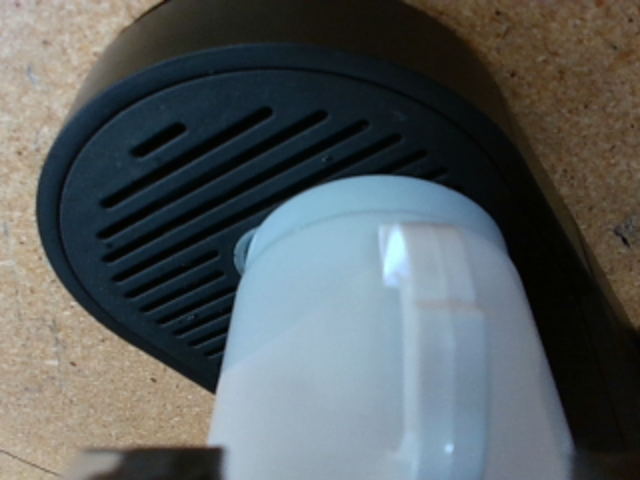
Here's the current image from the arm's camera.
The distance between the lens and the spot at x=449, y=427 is 8.4 centimetres.
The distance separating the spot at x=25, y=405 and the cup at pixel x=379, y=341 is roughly 22.5 centimetres.
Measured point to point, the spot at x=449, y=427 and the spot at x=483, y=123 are 6.2 centimetres apart.
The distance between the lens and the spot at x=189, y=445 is 29.3 centimetres.
